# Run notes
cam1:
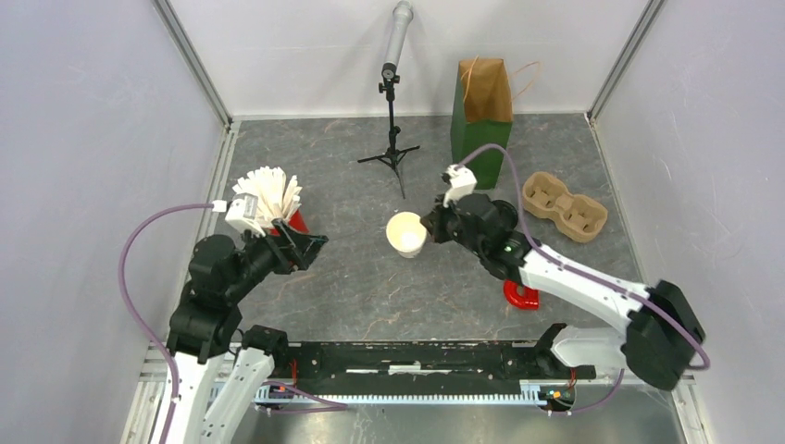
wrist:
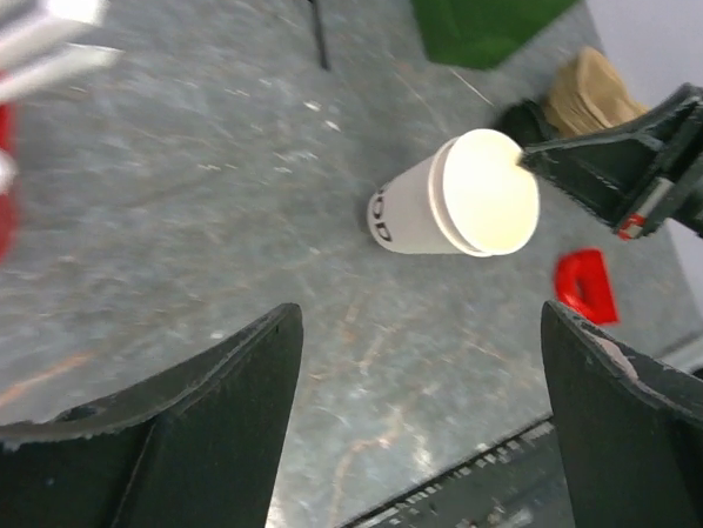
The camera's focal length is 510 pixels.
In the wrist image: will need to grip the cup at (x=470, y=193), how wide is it 0.077 metres
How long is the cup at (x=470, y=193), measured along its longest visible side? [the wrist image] 0.134 metres
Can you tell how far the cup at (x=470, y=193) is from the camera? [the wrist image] 0.350 metres
